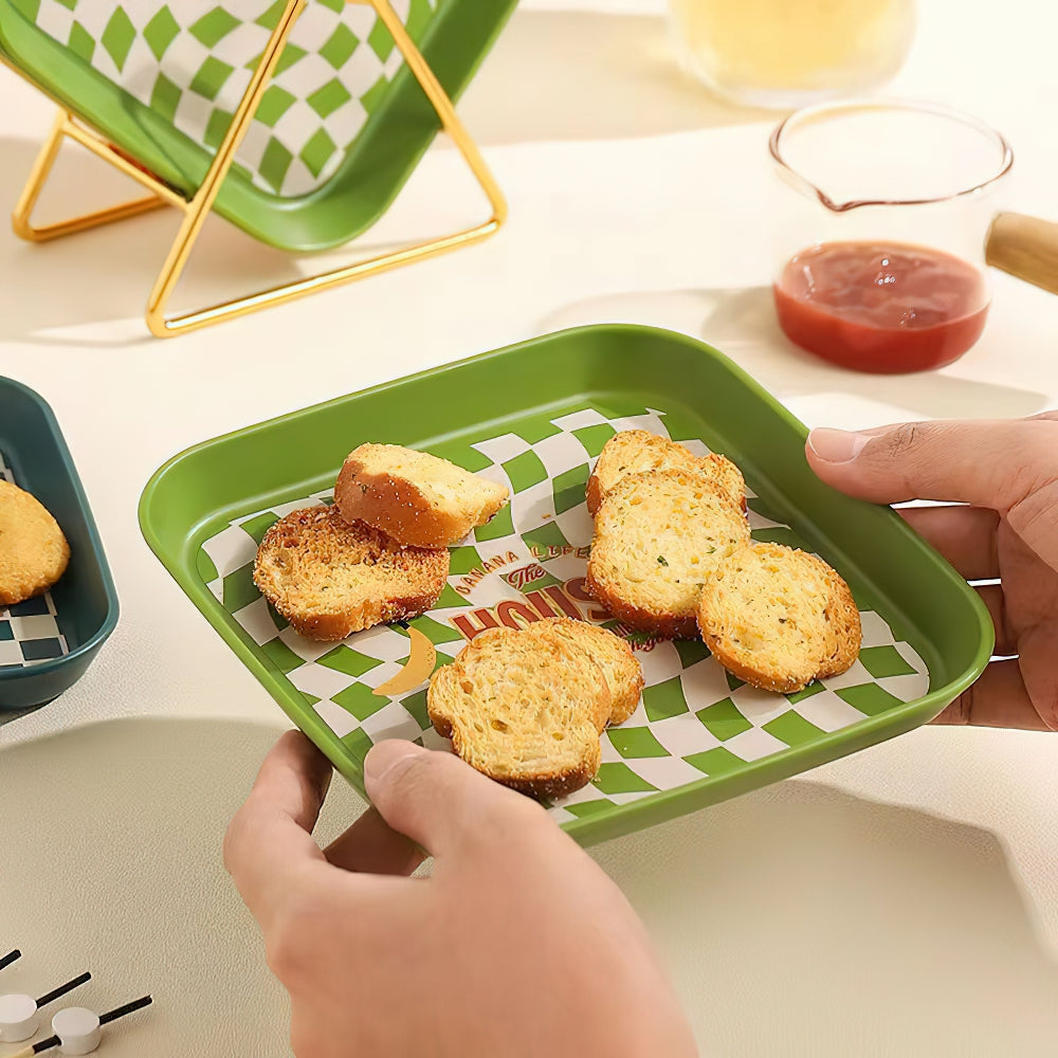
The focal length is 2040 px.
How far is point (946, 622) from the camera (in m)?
0.51
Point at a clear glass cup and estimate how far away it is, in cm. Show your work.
Pixel: (885, 232)
Endpoints: (878, 371), (891, 101)
Apparent size = √((891 − 878)² + (371 − 101)²) = 270 px
True size ≈ 9.1 cm
Distance from the camera = focal length × true size ÷ apparent size = 2040 × 9.1 ÷ 270 = 68.8 cm
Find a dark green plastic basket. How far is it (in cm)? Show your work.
Pixel: (527, 421)
Endpoints: (152, 478), (990, 624)
Apparent size = √((990 − 152)² + (624 − 478)²) = 851 px
True size ≈ 22.9 cm
Distance from the camera = focal length × true size ÷ apparent size = 2040 × 22.9 ÷ 851 = 54.9 cm
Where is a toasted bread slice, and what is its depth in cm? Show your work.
Pixel: (343, 575)
Endpoints: (254, 564), (442, 587)
Apparent size = √((442 − 254)² + (587 − 564)²) = 189 px
True size ≈ 4.9 cm
Distance from the camera = focal length × true size ÷ apparent size = 2040 × 4.9 ÷ 189 = 52.9 cm
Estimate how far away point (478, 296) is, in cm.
73.3
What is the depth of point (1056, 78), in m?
0.89
